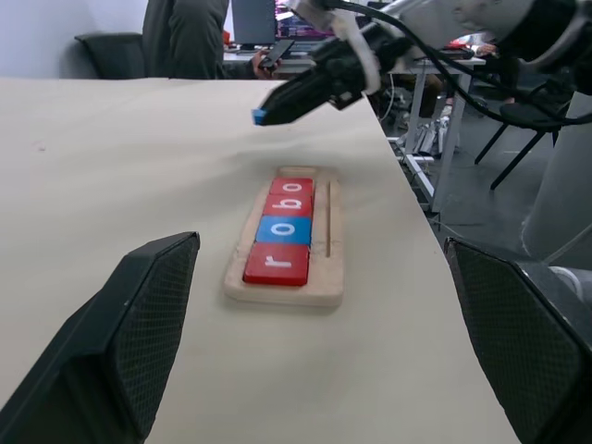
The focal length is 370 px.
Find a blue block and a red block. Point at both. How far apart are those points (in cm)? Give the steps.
Blue block: at (276, 228), depth ≈ 21.2 cm
Red block: at (274, 264), depth ≈ 18.2 cm
Gap in the image plane ≈ 1.7 cm
Depth gap = 21.2 - 18.2 = 3.0 cm
Straight-line distance = √(gap in the image plane² + depth gap²) = √(1.7² + 3.0²) = 3.4 cm
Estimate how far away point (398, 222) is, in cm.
24.3
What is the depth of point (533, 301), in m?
0.065
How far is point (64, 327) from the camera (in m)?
0.060
